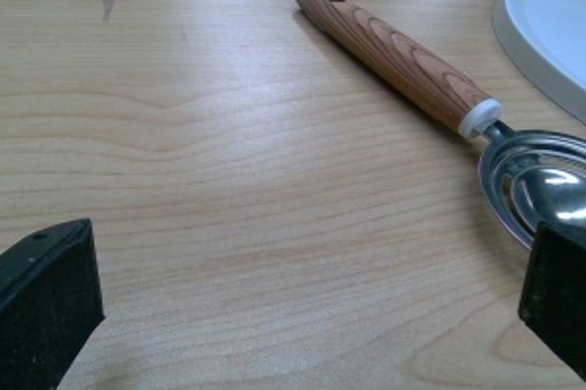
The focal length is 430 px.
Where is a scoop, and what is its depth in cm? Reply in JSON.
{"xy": [553, 180], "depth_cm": 15.3}
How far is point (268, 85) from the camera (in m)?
0.184
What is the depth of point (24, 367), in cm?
6.4
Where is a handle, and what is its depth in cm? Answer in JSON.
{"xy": [437, 87], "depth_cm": 17.0}
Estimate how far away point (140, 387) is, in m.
0.105
